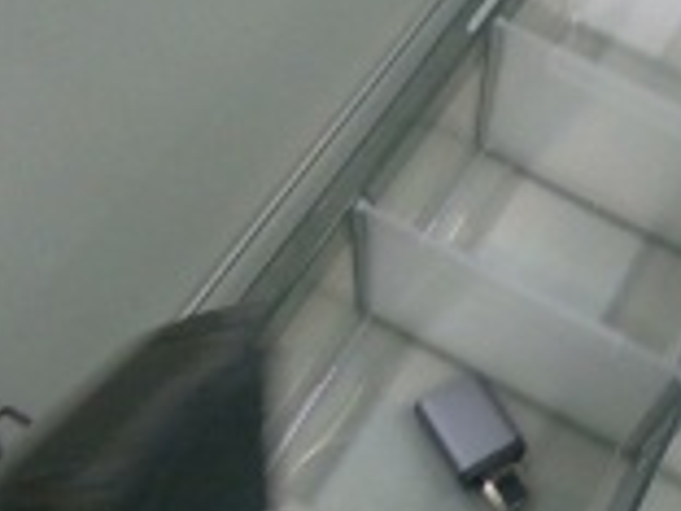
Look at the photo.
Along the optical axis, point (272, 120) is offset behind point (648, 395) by 6.4 cm.
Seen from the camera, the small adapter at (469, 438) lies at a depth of 17.7 cm.
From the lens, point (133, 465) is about 6.9 cm away.
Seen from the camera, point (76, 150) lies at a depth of 22.0 cm.
